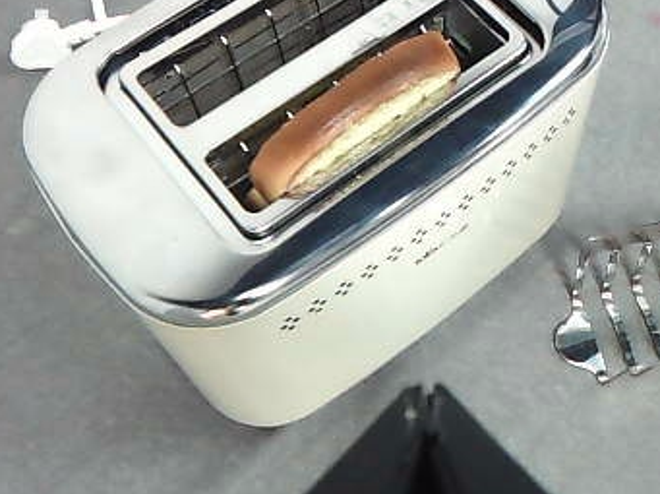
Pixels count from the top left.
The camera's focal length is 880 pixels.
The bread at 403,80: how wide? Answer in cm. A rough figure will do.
~3 cm
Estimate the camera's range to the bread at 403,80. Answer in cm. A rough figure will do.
~36 cm
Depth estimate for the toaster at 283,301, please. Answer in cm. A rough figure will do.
~34 cm
